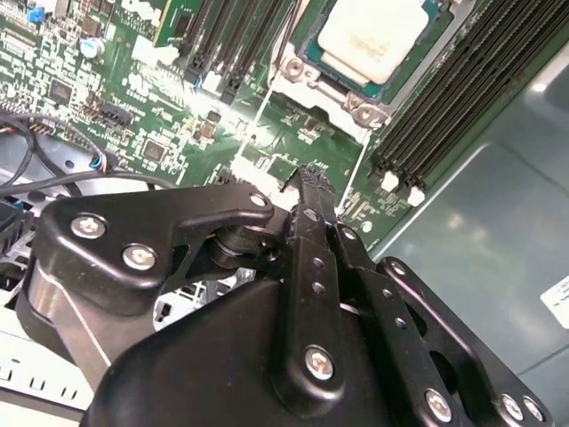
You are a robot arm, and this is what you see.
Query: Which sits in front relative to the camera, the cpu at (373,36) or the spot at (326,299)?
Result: The nearer one is the spot at (326,299).
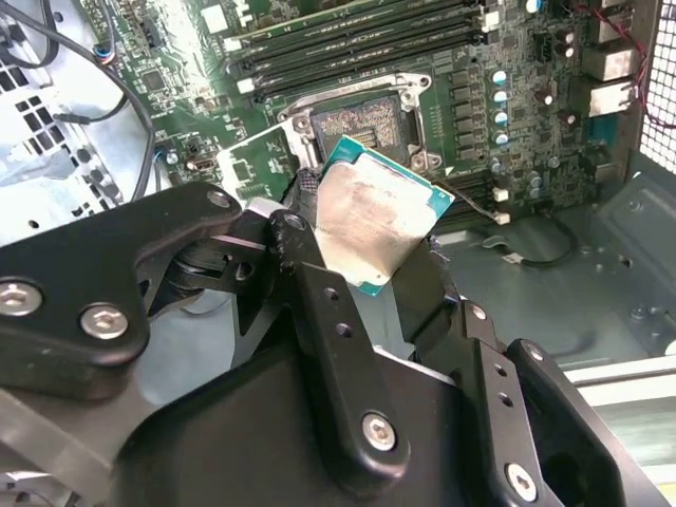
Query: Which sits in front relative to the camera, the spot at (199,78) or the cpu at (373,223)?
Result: The nearer one is the cpu at (373,223).
